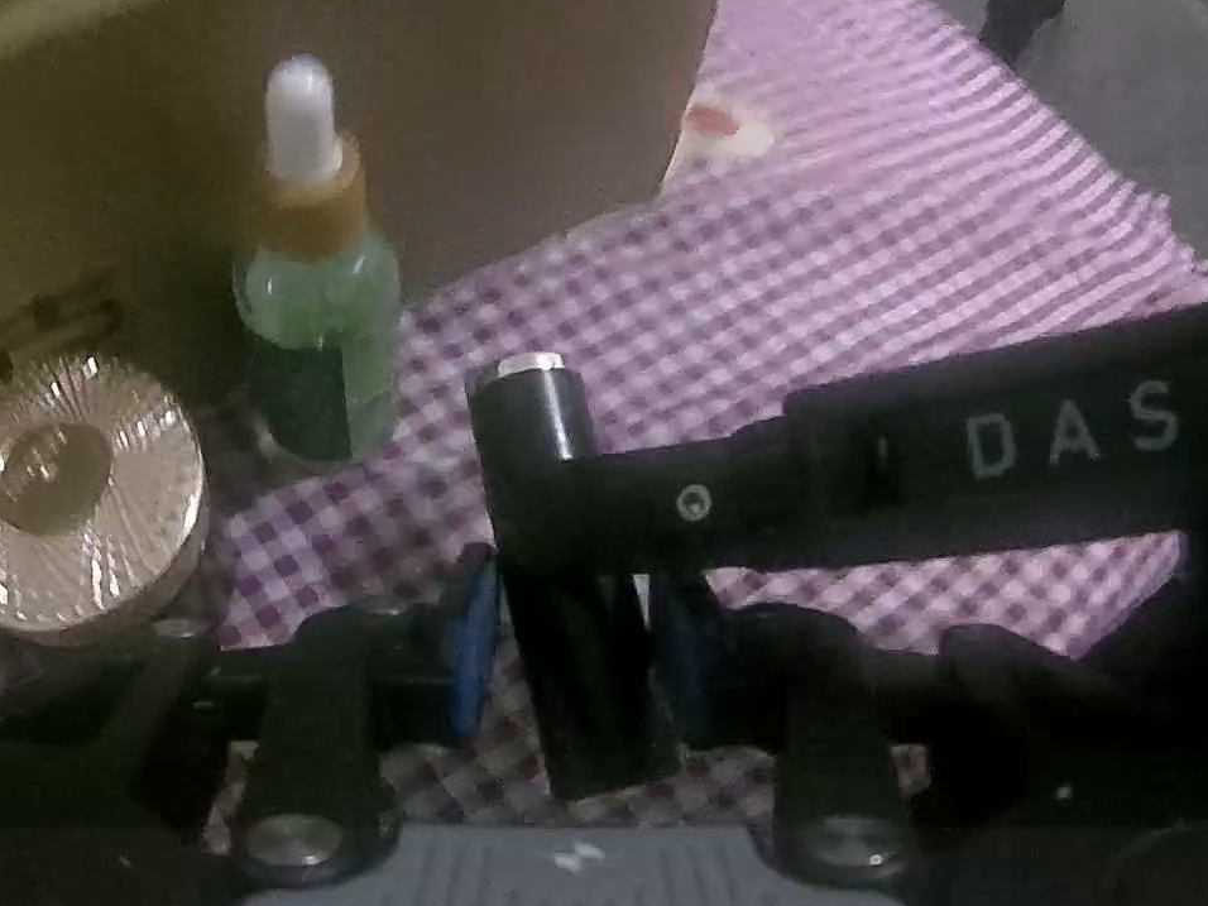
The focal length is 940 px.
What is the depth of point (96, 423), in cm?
16.3
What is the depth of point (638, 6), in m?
0.213
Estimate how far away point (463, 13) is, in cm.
18.1
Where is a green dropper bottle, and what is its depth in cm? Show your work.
Pixel: (322, 301)
Edges: (249, 261), (396, 261)
Span in pixels = 396 - 249 = 147 px
Actual span ≈ 2.9 cm
Distance = focal length · actual span / span in pixels = 940 · 2.9 / 147 = 18.5 cm
